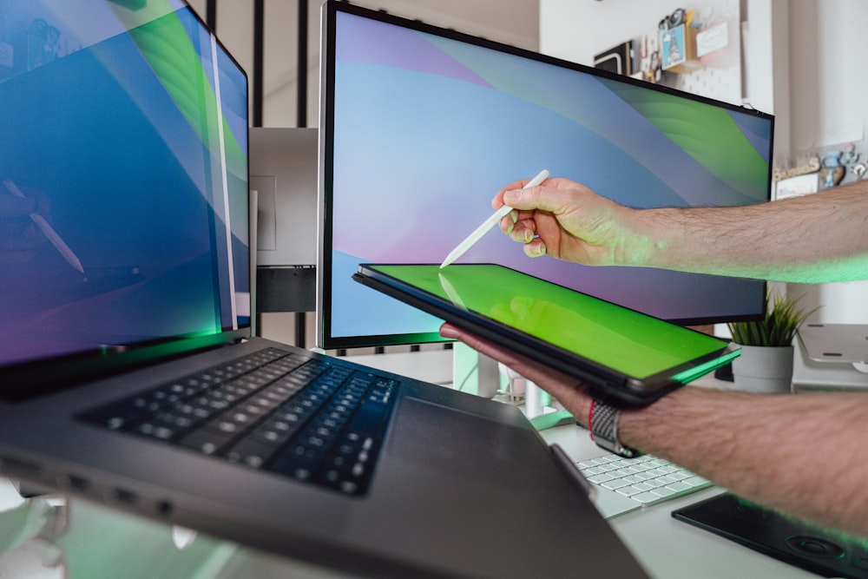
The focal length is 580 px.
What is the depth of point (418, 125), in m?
0.585
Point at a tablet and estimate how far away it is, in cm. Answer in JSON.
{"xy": [558, 326], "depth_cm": 40.5}
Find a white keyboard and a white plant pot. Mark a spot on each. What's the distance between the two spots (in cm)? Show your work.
White keyboard: pixel (637, 482), depth ≈ 50.5 cm
White plant pot: pixel (764, 370), depth ≈ 83.2 cm
Offset in the image plane ≈ 29.9 cm
Depth offset = 83.2 − 50.5 = 32.7 cm
Distance = √(offset in the image plane² + depth offset²) = √(29.9² + 32.7²) = 44.3 cm
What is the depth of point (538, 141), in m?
0.654
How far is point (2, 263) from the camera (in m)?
0.270
